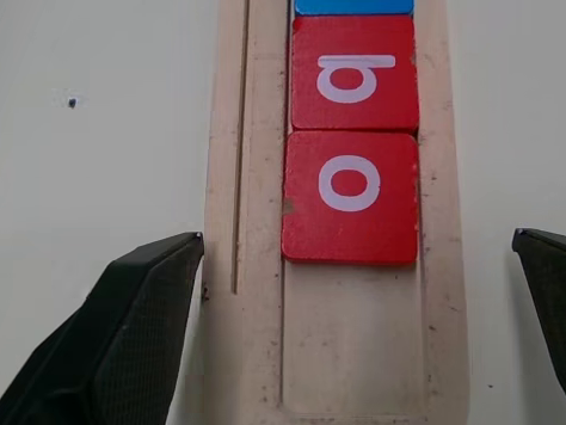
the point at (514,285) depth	104 millimetres
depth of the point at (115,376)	64 millimetres
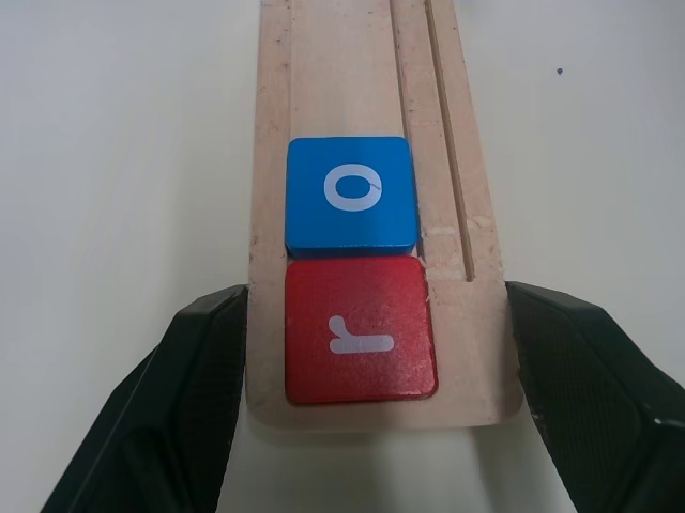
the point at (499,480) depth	97 millimetres
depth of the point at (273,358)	91 millimetres
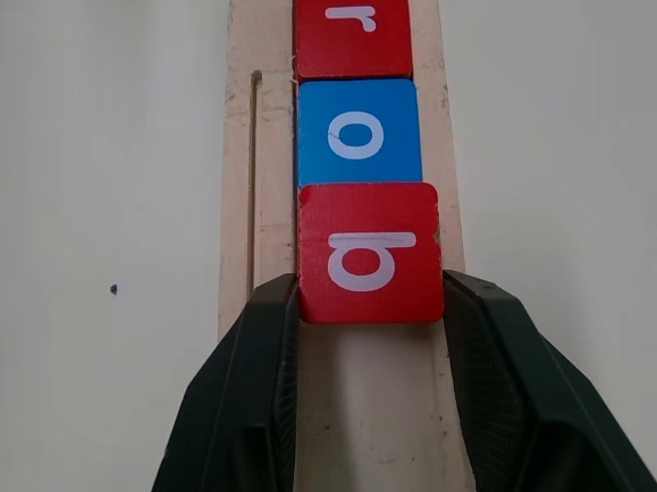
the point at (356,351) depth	104 millimetres
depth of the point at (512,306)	77 millimetres
